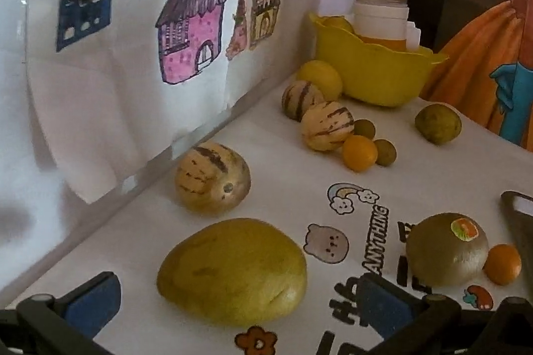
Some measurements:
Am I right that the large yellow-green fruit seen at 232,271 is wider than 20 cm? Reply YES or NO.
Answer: NO.
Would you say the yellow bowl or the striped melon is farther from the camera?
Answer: Of the yellow bowl and the striped melon, the more distant from the viewpoint is the yellow bowl.
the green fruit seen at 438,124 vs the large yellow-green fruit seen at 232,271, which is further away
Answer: Between the green fruit seen at 438,124 and the large yellow-green fruit seen at 232,271, the greater distance from the camera belongs to the green fruit.
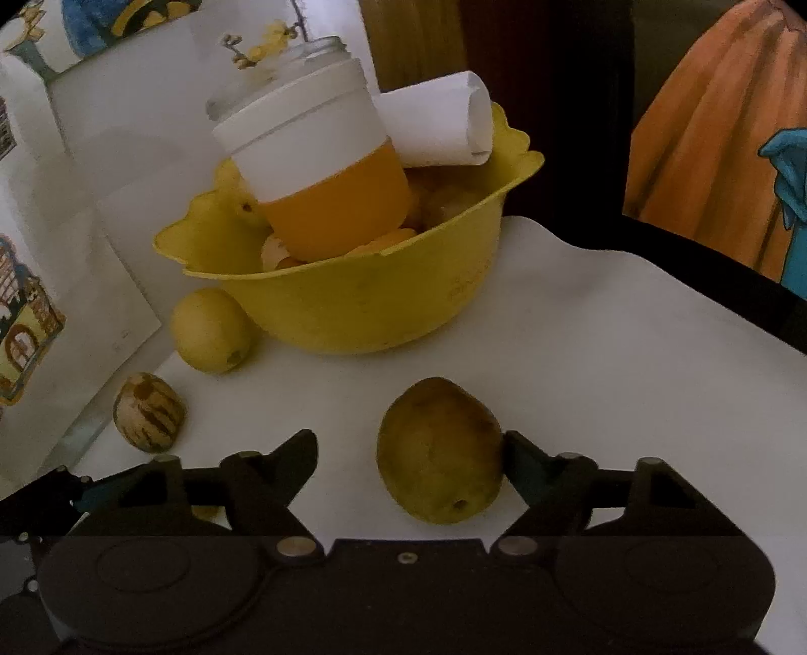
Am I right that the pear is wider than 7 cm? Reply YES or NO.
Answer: NO.
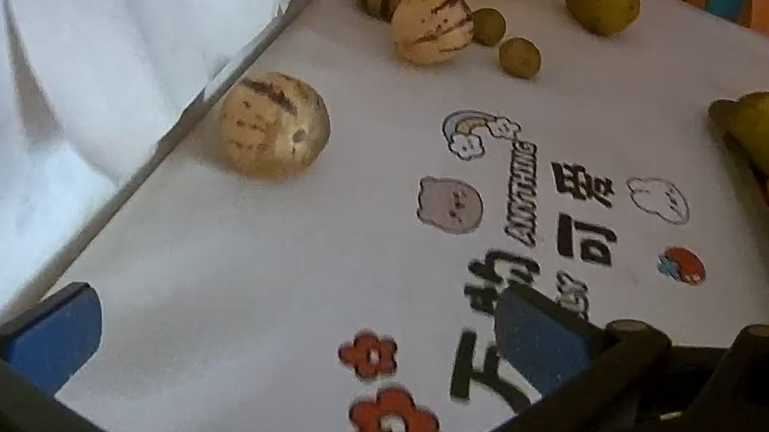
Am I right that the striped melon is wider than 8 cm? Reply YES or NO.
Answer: NO.
